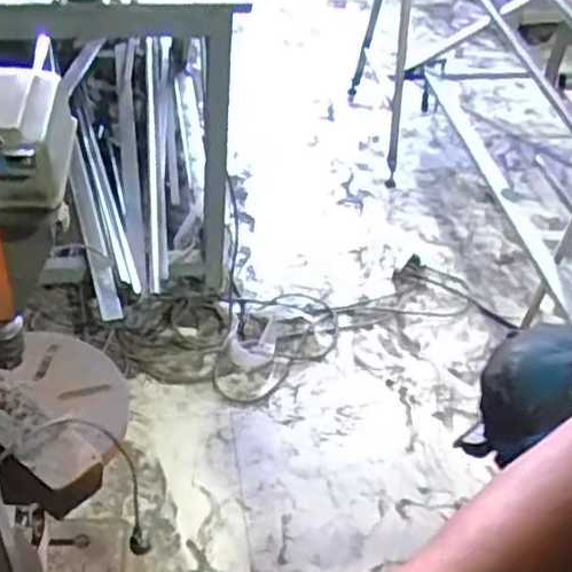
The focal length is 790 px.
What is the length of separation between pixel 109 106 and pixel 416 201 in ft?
3.753

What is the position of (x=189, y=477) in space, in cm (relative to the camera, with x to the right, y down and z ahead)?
(-22.1, 44.1, 177.6)

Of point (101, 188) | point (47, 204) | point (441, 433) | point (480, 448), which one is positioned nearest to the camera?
point (47, 204)

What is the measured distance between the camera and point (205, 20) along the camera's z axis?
1.703 meters

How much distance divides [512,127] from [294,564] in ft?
5.319

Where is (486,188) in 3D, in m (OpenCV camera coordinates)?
(0.624, -0.298, 2.513)

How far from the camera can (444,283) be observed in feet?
7.438

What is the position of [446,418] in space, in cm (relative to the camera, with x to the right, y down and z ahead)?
(39.6, 33.0, 193.4)

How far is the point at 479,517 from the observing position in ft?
1.259

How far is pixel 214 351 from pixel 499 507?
1718 mm

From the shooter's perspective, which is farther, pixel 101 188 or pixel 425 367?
pixel 101 188

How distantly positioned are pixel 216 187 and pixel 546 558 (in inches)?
68.23

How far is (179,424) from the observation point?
1.905m

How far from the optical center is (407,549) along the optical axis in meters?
1.680

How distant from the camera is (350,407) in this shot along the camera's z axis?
6.416 ft

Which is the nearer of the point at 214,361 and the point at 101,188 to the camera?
the point at 214,361

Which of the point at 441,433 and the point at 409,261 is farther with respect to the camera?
the point at 409,261

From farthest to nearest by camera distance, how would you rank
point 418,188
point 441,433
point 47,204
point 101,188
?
point 418,188, point 101,188, point 441,433, point 47,204

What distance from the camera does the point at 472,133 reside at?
258.1 centimetres

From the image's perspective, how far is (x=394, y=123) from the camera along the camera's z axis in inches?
104.73

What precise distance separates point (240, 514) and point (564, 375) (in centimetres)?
100.1

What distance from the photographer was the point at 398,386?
6.553ft

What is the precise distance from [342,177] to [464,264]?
530 millimetres
